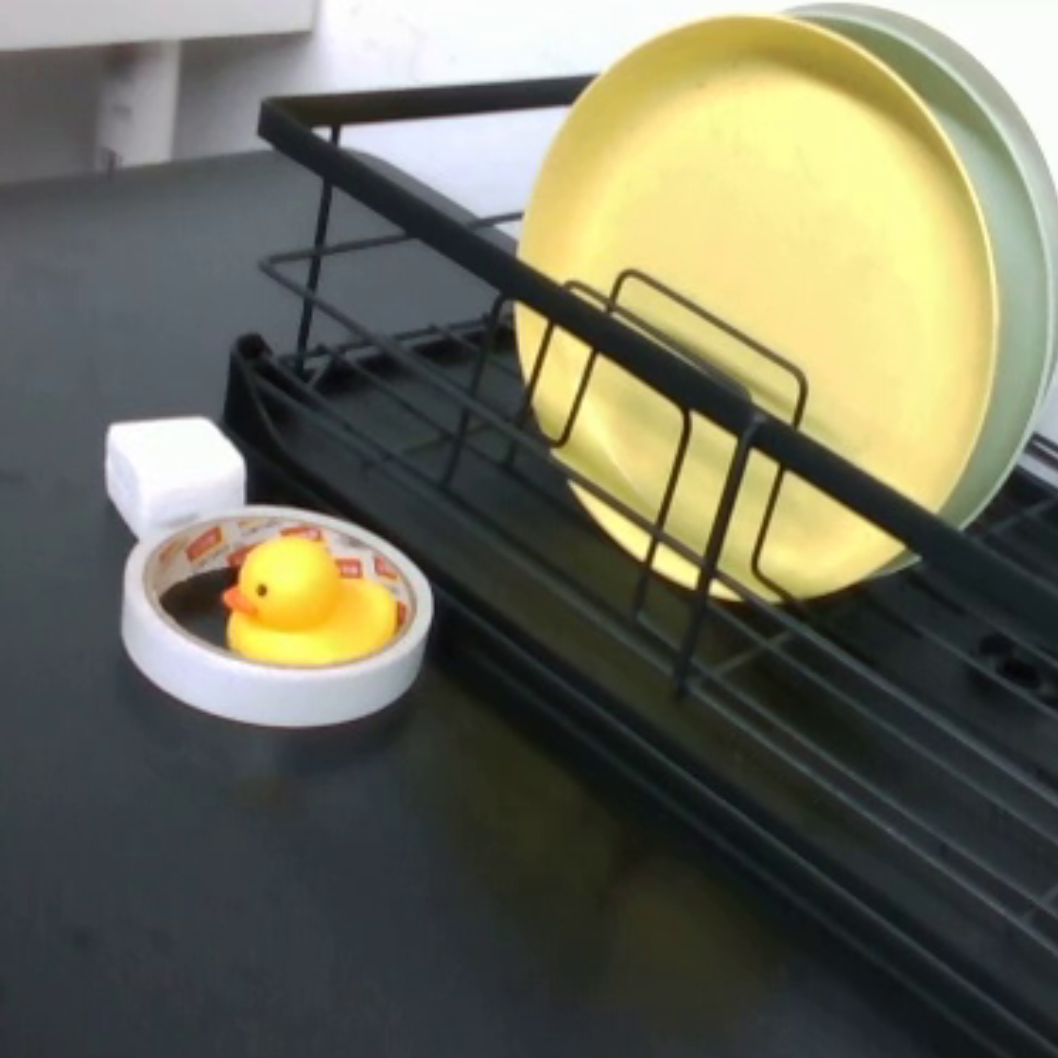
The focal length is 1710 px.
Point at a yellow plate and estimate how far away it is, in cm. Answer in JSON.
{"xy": [747, 163], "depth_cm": 57.9}
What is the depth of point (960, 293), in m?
0.546
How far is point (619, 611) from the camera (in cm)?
57.4
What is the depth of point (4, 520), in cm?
55.2
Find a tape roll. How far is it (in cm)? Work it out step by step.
Position in the image: (194, 670)
Endpoints: (123, 618), (432, 618)
Apparent size = 432 - 123 = 309 px
Real size ~ 9.1 cm
Depth = focal length * real size / apparent size = 1710 * 9.1 / 309 = 50.4 cm
